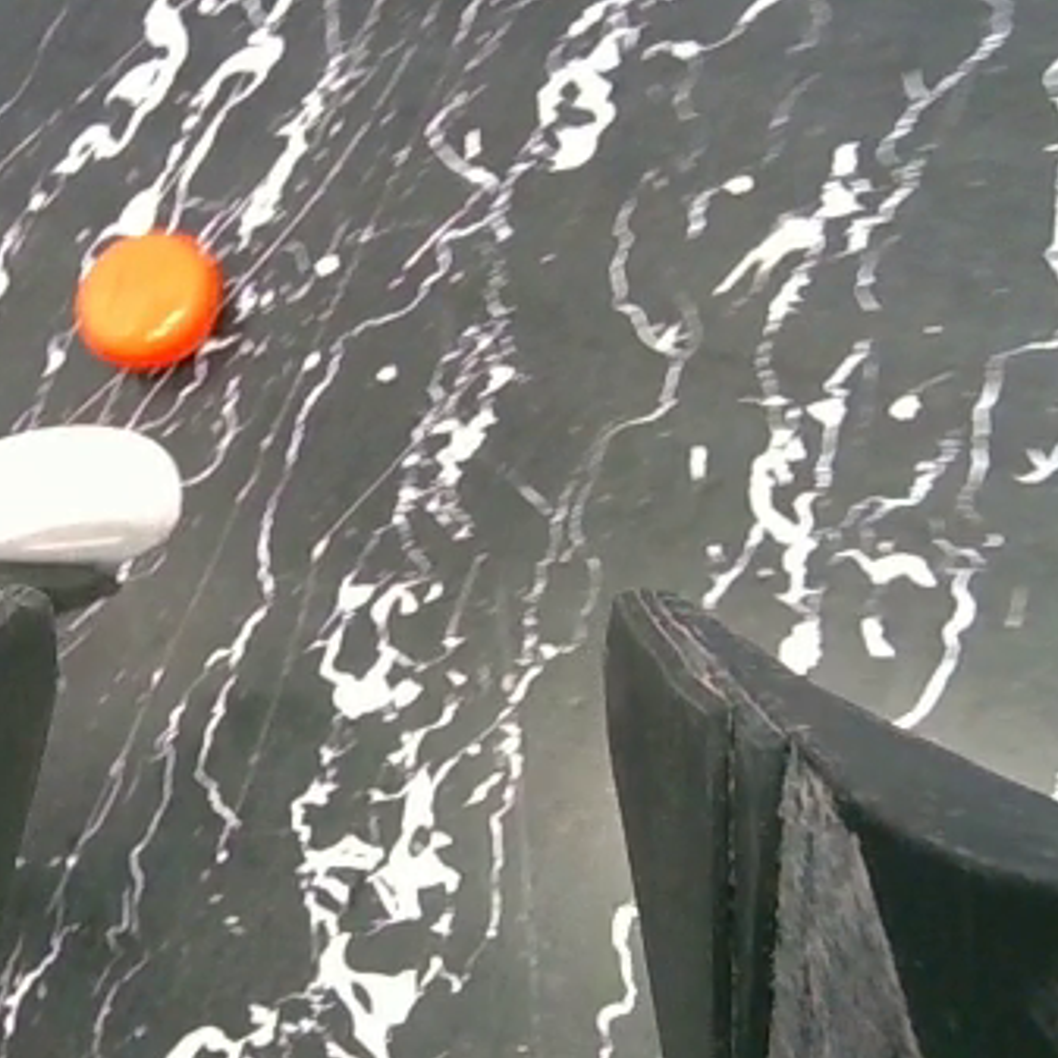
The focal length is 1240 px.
Of the orange-red disc at (x=152, y=290) and the white earbud at (x=89, y=494), the one sitting further away is the orange-red disc.
In reality, the orange-red disc at (x=152, y=290) is 49 mm wide.
The white earbud at (x=89, y=494) and the orange-red disc at (x=152, y=290) are 174 mm apart.
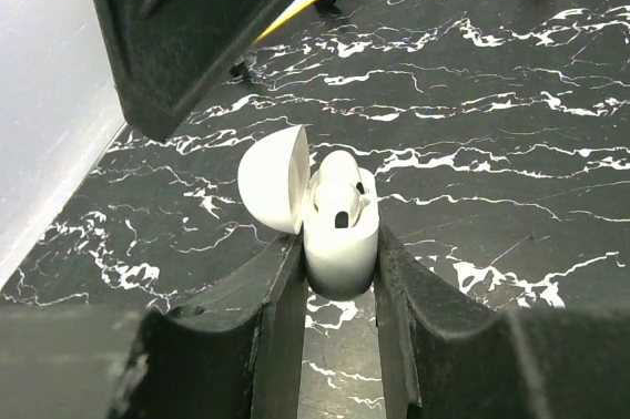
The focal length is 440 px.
In reality, the small white earbud at (x=338, y=205) is 12 mm wide.
The charging case at (x=277, y=184) and the small white earbud at (x=338, y=205) are 17 mm apart.
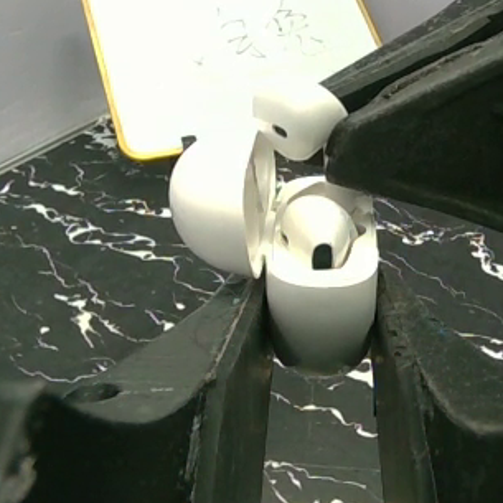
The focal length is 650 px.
The small white earbud at (x=317, y=228) and the charging case at (x=230, y=203) are 17 mm apart.
